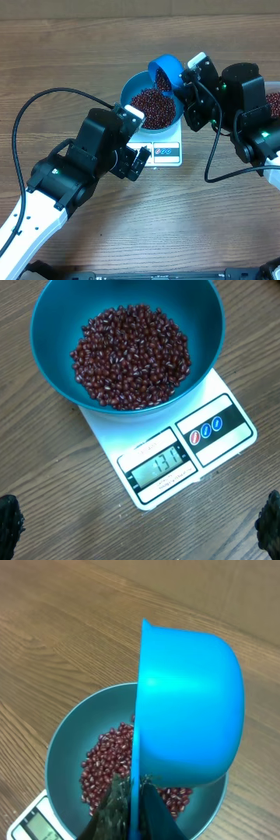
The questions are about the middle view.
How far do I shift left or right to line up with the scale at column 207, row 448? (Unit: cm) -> Right by 6.7 centimetres.
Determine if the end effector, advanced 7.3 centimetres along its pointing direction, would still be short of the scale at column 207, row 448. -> Yep.
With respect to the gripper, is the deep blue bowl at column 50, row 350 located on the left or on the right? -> Left.
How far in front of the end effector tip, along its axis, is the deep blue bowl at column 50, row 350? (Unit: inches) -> About 6.8 inches.
